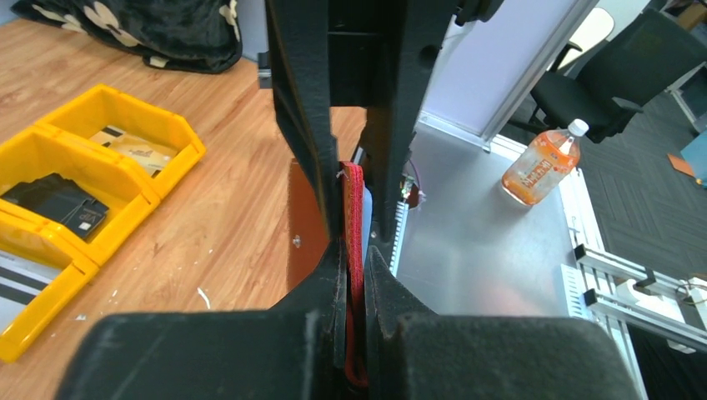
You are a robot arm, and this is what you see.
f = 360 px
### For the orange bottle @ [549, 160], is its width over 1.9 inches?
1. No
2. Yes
2.

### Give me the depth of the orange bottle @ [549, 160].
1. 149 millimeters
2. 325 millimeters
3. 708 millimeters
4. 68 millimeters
3.

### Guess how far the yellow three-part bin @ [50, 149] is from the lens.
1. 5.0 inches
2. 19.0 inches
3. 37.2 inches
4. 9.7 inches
2.

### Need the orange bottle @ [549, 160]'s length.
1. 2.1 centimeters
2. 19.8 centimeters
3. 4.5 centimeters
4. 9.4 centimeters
2.

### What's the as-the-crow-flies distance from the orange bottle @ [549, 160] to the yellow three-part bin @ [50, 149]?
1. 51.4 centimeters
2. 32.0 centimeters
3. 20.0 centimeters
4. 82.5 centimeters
4.

